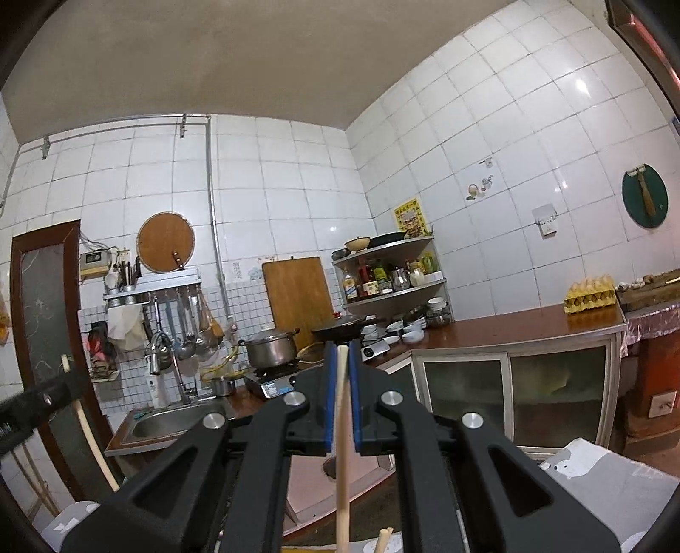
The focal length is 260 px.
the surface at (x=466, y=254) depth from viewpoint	5.3ft
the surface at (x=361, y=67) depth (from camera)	5.0ft
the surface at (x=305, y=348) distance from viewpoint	5.1ft
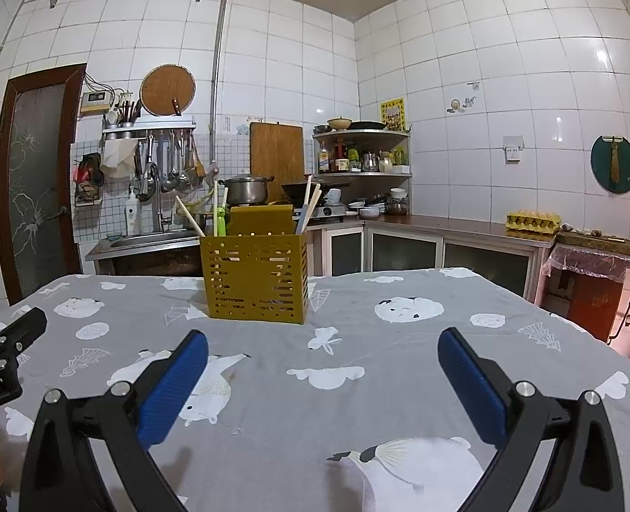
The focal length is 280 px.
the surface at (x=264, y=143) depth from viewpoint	6.0ft
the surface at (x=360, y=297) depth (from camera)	1.6ft
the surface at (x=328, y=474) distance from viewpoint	0.5ft
